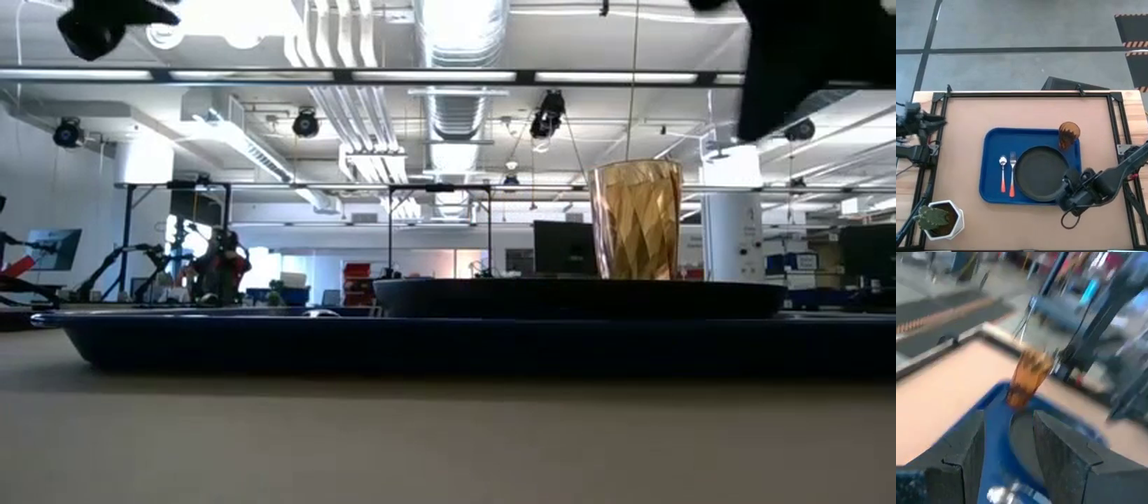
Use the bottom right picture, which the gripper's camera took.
further back: point x=1050, y=299 or the cup at pixel x=1030, y=374 = Point x=1050, y=299.
direct distance point x=991, y=305–the cup at pixel x=1030, y=374 = 3.53 m.
deeper object, point x=1034, y=402 vs point x=1076, y=365 = Point x=1076, y=365.
point x=904, y=283 camera range = 3.21 m.
estimated 3D distance, point x=1050, y=299 to point x=904, y=283 = 2.91 m.
depth to point x=927, y=304 = 2.95 m.
